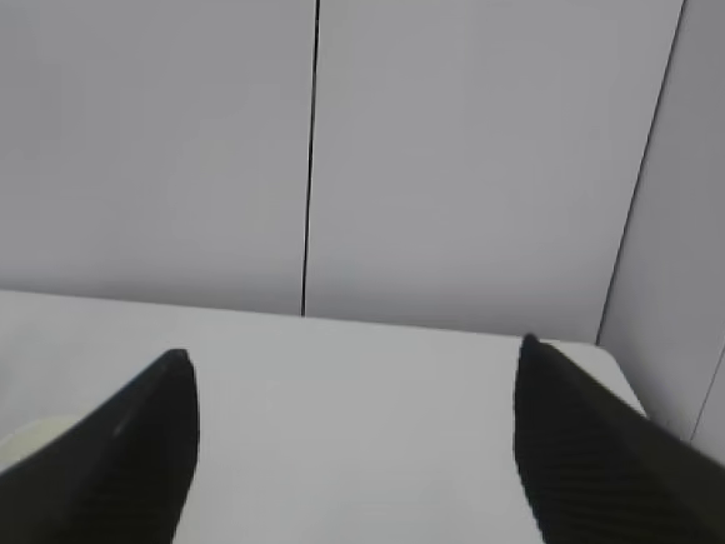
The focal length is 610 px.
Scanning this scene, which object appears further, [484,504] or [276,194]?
[276,194]

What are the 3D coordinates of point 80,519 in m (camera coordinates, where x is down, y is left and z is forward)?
(0.029, 0.033, 0.073)

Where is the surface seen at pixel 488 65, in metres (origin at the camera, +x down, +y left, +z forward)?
(-0.226, -0.137, 0.669)

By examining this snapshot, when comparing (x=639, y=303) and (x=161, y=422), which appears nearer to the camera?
(x=161, y=422)

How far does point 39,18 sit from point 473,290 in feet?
1.89

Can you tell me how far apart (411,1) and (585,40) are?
19.3cm

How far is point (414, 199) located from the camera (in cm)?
72.9

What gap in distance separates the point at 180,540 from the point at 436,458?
0.23 meters

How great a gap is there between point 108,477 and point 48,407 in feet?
1.83

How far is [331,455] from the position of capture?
54.7 cm

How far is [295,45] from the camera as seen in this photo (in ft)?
2.13

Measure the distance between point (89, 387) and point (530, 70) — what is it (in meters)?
0.56

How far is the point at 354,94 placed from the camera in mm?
676

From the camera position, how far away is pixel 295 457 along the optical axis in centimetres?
54.1

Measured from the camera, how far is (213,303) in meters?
0.78

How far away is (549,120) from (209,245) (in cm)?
42.5

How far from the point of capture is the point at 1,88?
66.7cm

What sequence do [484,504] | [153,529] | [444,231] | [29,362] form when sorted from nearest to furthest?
[153,529]
[484,504]
[29,362]
[444,231]

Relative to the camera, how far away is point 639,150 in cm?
71.5

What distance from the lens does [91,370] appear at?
0.62 meters

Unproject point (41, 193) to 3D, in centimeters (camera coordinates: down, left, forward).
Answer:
(-9.2, 37.3, 71.7)

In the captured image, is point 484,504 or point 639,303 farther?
point 639,303

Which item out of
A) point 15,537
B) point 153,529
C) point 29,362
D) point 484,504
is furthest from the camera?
point 29,362
